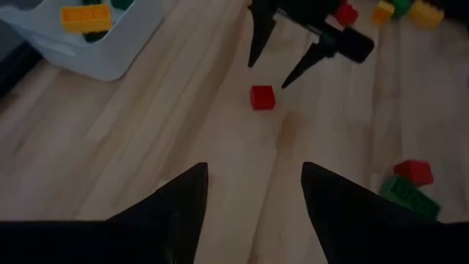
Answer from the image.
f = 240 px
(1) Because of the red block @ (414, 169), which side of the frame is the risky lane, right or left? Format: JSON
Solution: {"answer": "right"}
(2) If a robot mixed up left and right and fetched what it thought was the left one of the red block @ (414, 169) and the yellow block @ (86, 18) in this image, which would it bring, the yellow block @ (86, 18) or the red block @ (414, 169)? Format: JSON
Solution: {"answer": "the red block"}
